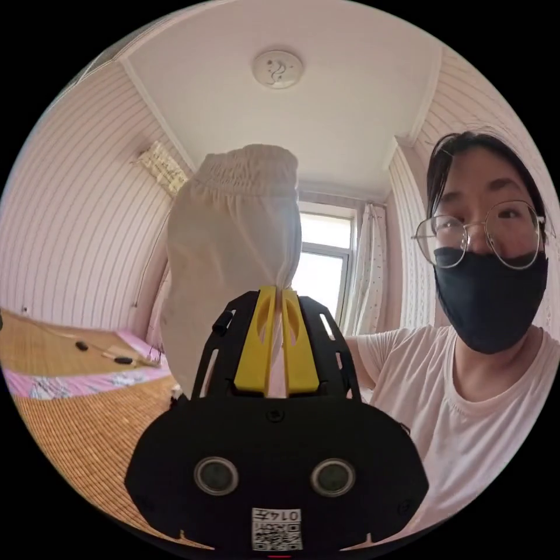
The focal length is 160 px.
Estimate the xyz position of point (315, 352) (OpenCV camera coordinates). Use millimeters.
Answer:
(16, 32, 74)

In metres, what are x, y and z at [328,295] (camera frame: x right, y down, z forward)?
(0.583, 0.127, 2.001)

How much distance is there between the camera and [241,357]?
7.0cm

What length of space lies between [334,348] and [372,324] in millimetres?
1798

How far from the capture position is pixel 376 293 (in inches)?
63.23

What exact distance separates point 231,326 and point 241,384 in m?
0.032

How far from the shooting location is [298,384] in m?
0.061

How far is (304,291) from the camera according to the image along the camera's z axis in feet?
6.666

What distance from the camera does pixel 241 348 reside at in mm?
73

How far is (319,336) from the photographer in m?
0.081

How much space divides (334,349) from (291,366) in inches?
0.90

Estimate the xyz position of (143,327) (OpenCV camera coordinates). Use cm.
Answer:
(-185.1, 56.7, 169.8)

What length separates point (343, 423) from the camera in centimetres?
4.2

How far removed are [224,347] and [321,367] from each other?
0.046m

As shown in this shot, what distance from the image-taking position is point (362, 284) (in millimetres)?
1697

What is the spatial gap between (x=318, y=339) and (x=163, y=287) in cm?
234.5

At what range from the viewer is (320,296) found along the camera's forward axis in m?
2.007

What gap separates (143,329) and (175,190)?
1.926 metres
